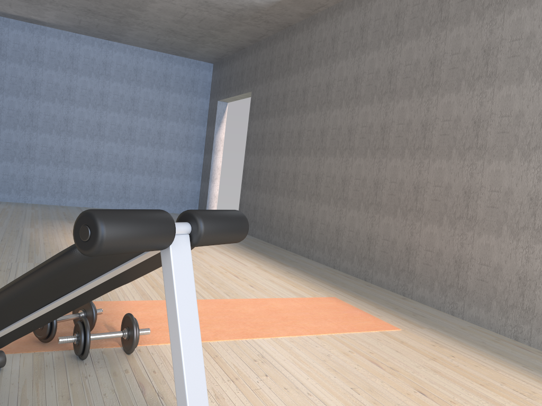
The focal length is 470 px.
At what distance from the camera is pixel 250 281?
3720 mm

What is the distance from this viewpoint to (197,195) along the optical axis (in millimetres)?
8628

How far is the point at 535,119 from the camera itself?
292 centimetres

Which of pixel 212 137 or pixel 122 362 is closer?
pixel 122 362

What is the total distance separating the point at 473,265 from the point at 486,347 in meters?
0.68

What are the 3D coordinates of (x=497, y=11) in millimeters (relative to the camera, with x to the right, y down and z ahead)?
(1554, -1318, 3224)

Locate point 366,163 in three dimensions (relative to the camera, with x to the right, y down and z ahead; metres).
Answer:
(0.89, -0.37, 4.37)

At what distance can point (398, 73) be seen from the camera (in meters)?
4.06

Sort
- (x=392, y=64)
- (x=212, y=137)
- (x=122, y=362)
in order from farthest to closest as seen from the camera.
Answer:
(x=212, y=137), (x=392, y=64), (x=122, y=362)

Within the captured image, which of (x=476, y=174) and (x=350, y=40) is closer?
(x=476, y=174)

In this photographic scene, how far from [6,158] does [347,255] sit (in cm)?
562

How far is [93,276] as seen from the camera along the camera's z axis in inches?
41.8

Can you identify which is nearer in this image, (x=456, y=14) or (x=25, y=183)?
(x=456, y=14)

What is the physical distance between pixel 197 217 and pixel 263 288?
2.60 m

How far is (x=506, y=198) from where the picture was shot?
3054 mm

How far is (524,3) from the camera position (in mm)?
3044

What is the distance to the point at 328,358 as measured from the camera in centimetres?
226

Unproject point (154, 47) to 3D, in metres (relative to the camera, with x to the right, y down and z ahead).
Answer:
(-1.94, -2.59, 7.82)

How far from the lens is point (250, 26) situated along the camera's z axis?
20.1 feet

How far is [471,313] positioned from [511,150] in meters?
1.13

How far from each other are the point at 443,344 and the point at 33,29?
24.1ft

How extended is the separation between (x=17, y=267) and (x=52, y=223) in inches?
93.6

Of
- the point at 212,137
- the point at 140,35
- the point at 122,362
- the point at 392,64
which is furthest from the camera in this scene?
the point at 212,137
